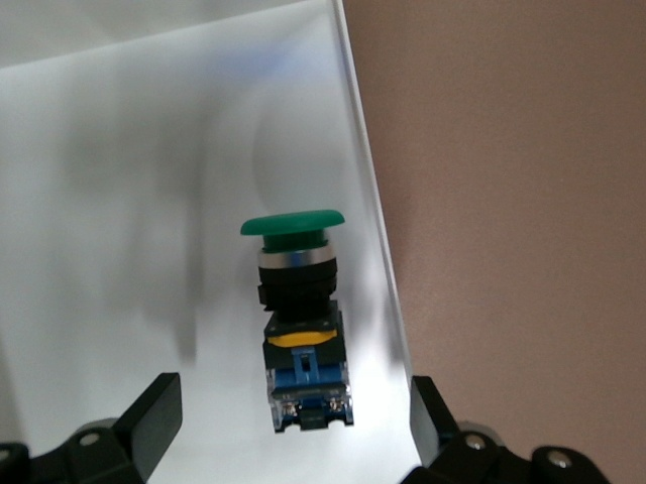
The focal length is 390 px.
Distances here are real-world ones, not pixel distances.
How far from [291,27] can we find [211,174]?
72 mm

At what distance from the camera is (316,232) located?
147 millimetres

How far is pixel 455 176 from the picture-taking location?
0.24 m

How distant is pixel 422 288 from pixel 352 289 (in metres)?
0.09

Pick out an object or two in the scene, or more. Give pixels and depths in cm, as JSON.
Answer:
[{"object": "button", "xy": [299, 324], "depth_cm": 14.1}]

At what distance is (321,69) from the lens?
166 millimetres

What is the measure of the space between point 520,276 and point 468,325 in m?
0.04

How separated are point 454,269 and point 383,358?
95 mm

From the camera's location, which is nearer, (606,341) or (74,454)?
(74,454)

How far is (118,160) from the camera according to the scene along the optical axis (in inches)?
6.80

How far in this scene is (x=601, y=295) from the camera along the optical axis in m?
0.24

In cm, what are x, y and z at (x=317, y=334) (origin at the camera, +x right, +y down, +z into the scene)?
(-0.3, 3.2, 13.6)

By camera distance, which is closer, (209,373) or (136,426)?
(136,426)

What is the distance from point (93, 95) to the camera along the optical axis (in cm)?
17.1

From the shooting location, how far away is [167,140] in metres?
0.17

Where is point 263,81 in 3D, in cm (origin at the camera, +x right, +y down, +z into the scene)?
(-2.7, -7.0, 16.8)

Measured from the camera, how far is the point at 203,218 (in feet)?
0.57

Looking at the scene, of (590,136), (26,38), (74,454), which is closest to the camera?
(74,454)
